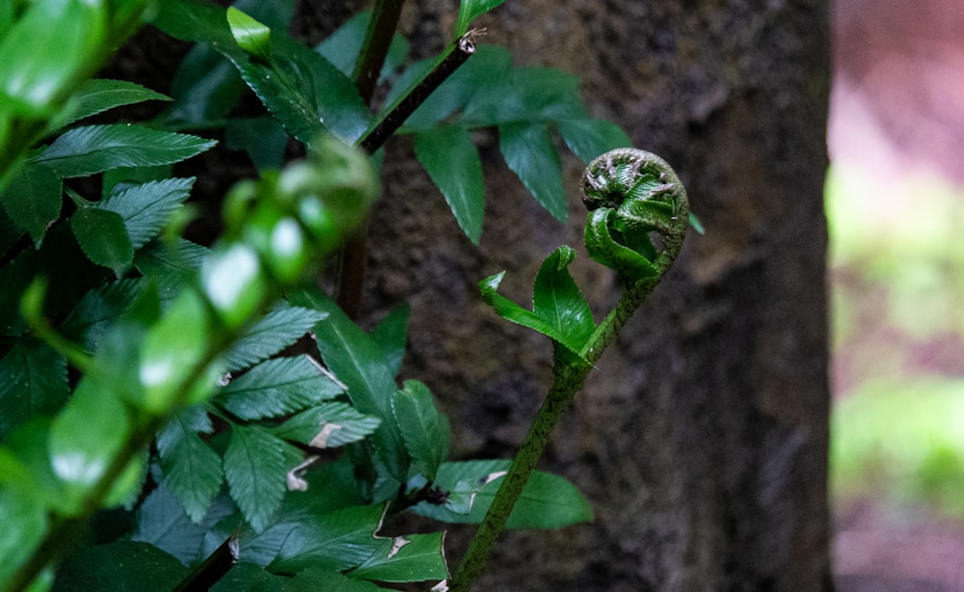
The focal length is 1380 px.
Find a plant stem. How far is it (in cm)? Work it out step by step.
Pixel: (419, 93)
Opposite edges: (364, 148), (477, 31)
Span in the image = √((477 - 364)² + (148 - 31)²) = 163 px
Physical span ≈ 6.2 cm
Depth = focal length · physical span / span in the image = 1380 · 6.2 / 163 = 52.5 cm
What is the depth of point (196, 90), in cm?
65.1
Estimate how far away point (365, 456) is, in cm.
55.3
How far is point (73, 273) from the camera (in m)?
0.500
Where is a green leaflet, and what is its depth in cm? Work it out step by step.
Pixel: (361, 376)
Opposite edges: (318, 293), (407, 478)
Span in the image = √((407 - 318)² + (478 - 293)²) = 205 px
Physical span ≈ 8.2 cm
Depth = focal length · physical span / span in the image = 1380 · 8.2 / 205 = 55.2 cm
